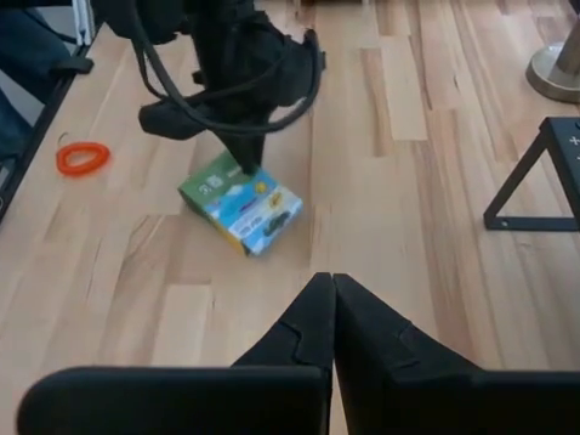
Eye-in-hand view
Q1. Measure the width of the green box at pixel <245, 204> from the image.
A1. approx. 7.6cm

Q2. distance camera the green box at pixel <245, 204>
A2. approx. 38.7cm

